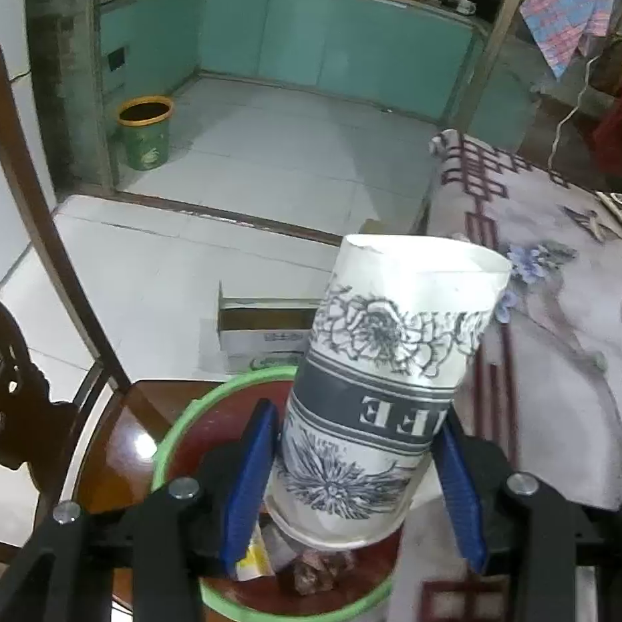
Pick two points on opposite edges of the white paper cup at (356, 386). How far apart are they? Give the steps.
Physical size ≈ 3.9 cm
Opposite edges: (299, 366), (444, 419)
Size in the image = √((444 - 299)² + (419 - 366)²) = 154 px
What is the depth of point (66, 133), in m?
1.219
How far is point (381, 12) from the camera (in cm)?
193.8
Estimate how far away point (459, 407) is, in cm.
32.6
